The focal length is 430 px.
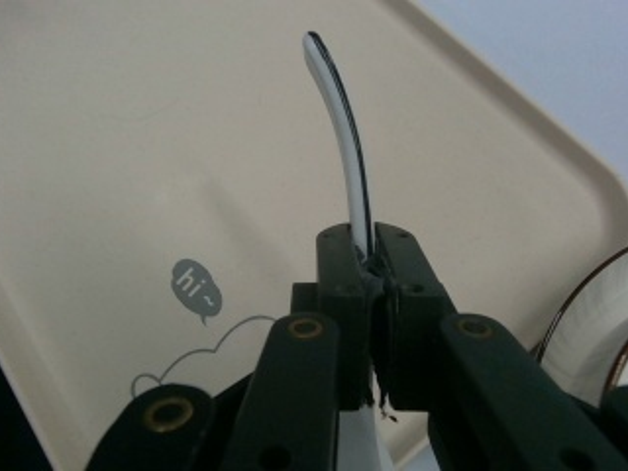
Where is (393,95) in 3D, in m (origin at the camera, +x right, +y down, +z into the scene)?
(0.042, -0.074, 0.223)

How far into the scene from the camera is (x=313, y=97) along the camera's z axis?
0.747ft

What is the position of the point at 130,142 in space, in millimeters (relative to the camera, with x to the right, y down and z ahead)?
(-98, -50, 230)

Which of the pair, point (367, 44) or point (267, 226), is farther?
point (367, 44)

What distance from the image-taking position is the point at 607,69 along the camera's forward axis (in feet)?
0.72

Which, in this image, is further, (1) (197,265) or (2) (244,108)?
(2) (244,108)

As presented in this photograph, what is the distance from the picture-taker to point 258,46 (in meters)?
0.24

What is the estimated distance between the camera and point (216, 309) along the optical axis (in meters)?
0.20

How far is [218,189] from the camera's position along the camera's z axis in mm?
217

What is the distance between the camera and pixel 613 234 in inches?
7.37

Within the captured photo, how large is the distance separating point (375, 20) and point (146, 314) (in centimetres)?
19.8

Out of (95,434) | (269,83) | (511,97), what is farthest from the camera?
(269,83)

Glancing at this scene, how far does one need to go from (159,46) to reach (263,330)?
176 millimetres

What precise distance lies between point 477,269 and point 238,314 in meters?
0.11

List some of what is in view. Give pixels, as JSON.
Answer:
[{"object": "white spoon", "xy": [342, 126]}]

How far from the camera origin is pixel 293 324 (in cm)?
7.1

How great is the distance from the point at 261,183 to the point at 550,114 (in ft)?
0.47

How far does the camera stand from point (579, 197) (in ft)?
0.65
